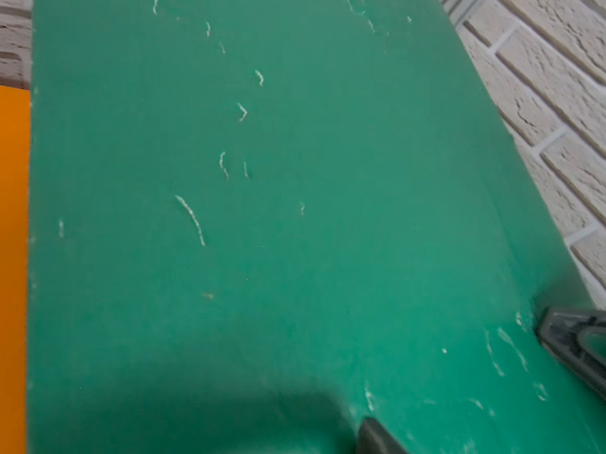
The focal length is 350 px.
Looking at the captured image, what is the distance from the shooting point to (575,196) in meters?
0.549

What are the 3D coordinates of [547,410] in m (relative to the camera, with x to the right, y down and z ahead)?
(0.098, 0.071, 0.164)

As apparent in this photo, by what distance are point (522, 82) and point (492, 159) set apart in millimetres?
415

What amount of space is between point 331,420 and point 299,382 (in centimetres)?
1.3

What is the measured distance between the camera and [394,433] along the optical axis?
4.20 inches

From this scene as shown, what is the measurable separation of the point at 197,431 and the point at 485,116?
27.1 centimetres

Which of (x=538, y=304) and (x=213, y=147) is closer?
(x=213, y=147)

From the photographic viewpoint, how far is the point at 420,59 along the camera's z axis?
247 millimetres

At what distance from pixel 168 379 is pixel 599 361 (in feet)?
0.675

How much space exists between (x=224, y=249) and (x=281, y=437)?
0.048m

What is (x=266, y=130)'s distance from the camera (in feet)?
0.427

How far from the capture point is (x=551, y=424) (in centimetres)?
16.1

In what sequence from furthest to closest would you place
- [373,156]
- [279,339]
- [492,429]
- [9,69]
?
[9,69] → [373,156] → [492,429] → [279,339]

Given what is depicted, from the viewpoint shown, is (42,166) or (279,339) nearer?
(42,166)

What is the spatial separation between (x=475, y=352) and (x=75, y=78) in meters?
0.168

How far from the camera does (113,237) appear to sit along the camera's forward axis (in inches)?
3.13

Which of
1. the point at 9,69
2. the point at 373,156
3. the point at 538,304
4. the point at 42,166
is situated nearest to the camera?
the point at 42,166

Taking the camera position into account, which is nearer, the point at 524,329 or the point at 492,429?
the point at 492,429

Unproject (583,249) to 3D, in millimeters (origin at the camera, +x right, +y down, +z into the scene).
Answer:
(363, 28, 546)

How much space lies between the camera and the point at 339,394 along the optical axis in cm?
10.1

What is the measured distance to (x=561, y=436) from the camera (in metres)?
0.161

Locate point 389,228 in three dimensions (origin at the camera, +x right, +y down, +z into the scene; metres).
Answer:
(0.033, 0.001, 0.150)

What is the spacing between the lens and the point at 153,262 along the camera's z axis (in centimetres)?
8.3
